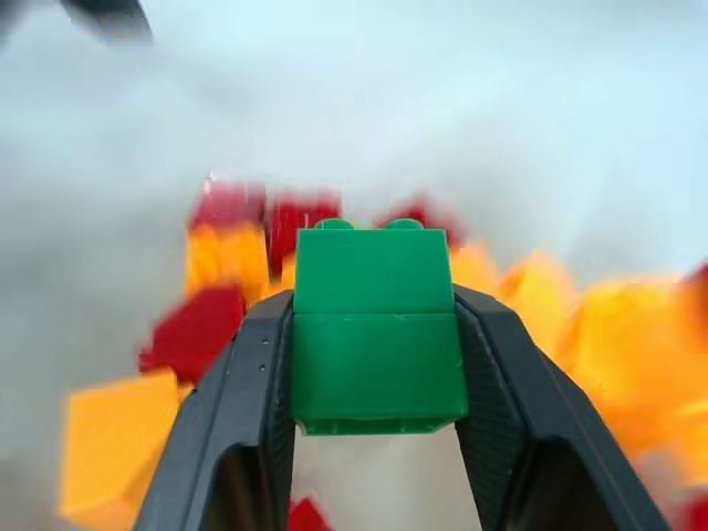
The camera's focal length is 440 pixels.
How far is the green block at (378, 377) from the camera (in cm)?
8.6
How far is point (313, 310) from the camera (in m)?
0.084
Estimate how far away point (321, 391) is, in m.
0.077
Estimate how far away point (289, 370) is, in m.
0.076
